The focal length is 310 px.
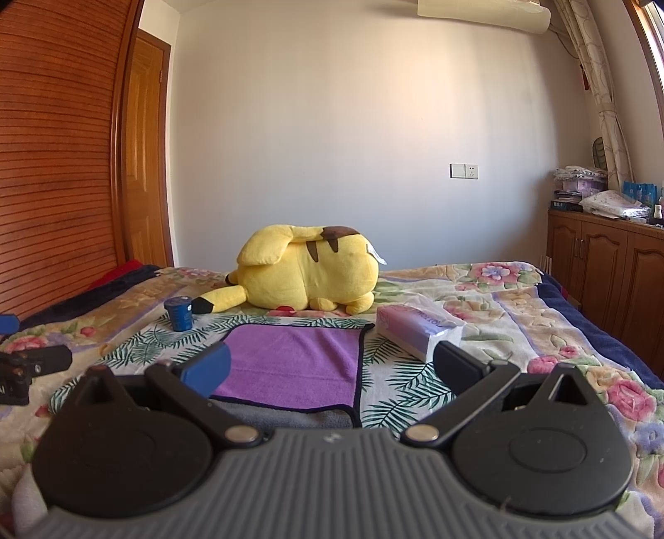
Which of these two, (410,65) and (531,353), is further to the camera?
(410,65)

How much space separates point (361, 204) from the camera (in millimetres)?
1711

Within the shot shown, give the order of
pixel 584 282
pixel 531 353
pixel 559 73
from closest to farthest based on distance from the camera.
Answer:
pixel 531 353 < pixel 584 282 < pixel 559 73

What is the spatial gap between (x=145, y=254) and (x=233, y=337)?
4.780 feet

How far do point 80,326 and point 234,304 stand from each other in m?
0.42

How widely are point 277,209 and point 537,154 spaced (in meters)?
1.62

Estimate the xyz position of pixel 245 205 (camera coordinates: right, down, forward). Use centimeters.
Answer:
(-54.1, -41.1, 180.9)

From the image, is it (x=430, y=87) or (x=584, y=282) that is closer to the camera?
(x=584, y=282)

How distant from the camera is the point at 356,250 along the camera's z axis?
2.504ft

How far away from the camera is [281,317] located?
0.69 metres

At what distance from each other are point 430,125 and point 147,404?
180.6 cm

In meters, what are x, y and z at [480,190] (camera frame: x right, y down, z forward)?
(0.839, -0.470, 1.575)

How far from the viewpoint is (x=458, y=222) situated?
1.64 meters

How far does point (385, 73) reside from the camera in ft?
4.91

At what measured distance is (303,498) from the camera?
3.9cm

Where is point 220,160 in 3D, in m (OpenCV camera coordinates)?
(-0.711, -0.706, 1.757)

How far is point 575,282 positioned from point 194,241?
2.32m

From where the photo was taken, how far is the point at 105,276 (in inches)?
32.40

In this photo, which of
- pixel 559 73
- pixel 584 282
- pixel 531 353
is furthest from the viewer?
pixel 559 73

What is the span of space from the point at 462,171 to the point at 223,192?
144.3 cm

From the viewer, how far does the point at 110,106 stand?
75.9cm

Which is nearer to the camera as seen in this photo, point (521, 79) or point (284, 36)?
point (521, 79)

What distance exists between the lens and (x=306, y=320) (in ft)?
2.22
